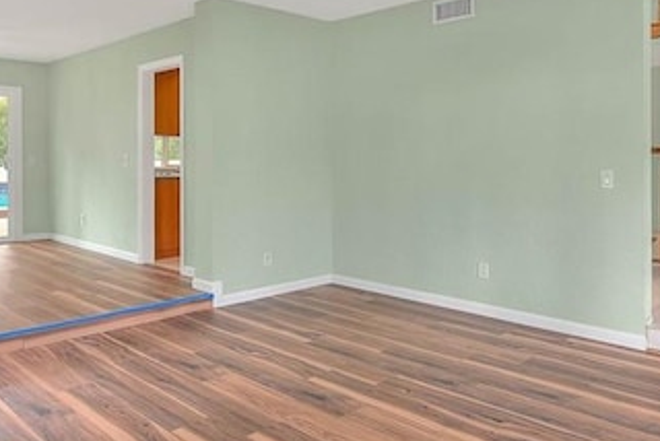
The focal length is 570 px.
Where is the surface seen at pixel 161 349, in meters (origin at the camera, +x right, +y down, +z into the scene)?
(-1.13, 0.88, 4.18)

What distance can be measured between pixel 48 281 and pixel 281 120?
2.74 meters

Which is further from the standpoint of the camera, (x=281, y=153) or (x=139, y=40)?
(x=139, y=40)

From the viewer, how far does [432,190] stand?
4947 millimetres

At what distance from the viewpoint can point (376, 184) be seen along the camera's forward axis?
5.44m

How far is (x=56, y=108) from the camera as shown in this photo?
8.40 metres

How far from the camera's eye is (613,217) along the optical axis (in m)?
3.76

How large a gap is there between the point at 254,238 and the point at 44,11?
2951mm

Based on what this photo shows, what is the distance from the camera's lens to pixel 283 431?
9.34ft

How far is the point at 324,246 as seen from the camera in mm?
5888

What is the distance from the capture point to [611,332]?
3.82m

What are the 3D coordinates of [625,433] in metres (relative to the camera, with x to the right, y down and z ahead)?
(1.41, 1.00, 2.62)

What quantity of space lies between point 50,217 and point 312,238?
4836mm

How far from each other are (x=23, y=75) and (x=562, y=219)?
25.0ft

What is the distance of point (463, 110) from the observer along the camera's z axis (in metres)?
4.64

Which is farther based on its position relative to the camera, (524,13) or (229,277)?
(229,277)

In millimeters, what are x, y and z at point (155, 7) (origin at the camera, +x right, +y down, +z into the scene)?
(-1584, -1995, 5339)

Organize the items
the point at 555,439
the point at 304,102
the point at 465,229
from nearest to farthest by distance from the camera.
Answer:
the point at 555,439 → the point at 465,229 → the point at 304,102

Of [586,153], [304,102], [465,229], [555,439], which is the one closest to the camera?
[555,439]

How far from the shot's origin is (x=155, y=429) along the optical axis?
2.96 metres

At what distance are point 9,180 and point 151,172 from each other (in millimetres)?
3095

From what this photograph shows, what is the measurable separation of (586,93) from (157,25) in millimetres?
4406

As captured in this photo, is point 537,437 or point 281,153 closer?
point 537,437
